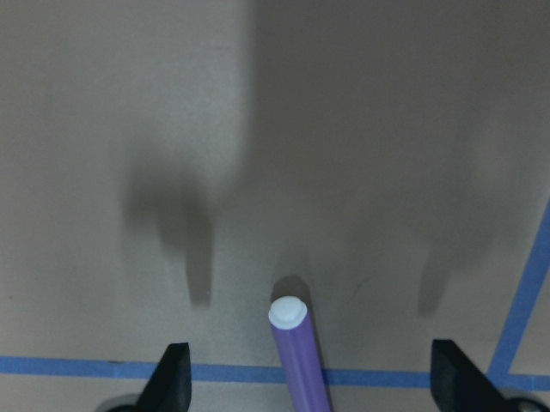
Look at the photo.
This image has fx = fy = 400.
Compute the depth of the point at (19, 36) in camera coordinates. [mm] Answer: 121 mm or so.
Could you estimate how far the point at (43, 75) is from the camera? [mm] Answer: I'd estimate 126 mm.
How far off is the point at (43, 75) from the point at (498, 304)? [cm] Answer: It's about 19.1 cm.
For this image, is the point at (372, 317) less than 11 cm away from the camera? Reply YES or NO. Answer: NO
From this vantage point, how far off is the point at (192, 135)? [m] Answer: 0.135 m or so.
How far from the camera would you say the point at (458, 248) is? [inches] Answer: It's 6.1 in away.
